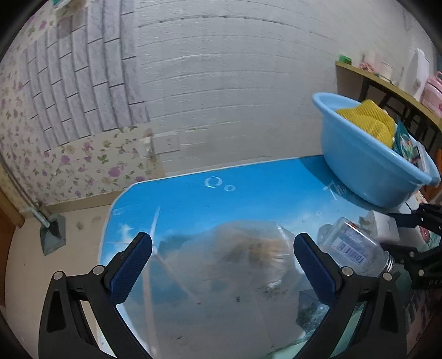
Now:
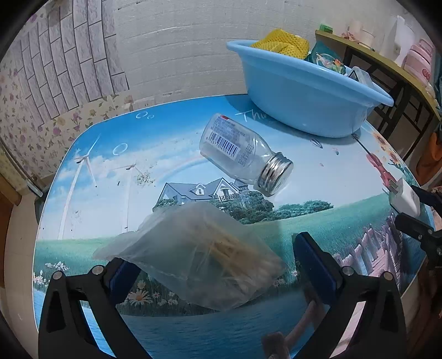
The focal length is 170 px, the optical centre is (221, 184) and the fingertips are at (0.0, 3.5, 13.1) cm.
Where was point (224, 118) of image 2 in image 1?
[353, 228]
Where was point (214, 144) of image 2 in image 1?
[342, 253]
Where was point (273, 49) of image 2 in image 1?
[372, 129]
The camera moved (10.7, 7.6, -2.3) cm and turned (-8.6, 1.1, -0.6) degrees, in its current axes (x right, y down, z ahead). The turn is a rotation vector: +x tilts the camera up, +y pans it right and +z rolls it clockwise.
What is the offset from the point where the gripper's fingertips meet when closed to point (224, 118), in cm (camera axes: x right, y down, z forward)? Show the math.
In image 1: (353, 228)
Lens distortion: too large to triangulate
Depth ~ 13.9 cm
Right of the camera ~ 0.2 cm
Down from the camera ~ -5.6 cm
From the fingertips = (right, down, depth) - fingertips = (0.2, -5.6, 13.9) - (0.0, 3.5, 13.1) = (0.2, -9.1, 0.8) cm
Between the fingers? no
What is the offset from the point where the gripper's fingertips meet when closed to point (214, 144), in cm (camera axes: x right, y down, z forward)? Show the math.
In image 1: (342, 253)
Lens distortion: too large to triangulate
Depth ~ 14.3 cm
Right of the camera = (x - centre x) * depth / focal length = (214 - 221) * 14.3 / 170 = -0.6 cm
Down from the camera = (y - centre y) * depth / focal length = (144 - 184) * 14.3 / 170 = -3.4 cm
From the fingertips = (right, down, depth) - fingertips = (-0.6, -3.4, 14.3) - (0.0, 3.5, 13.1) = (-0.6, -6.9, 1.2) cm
Between the fingers? no
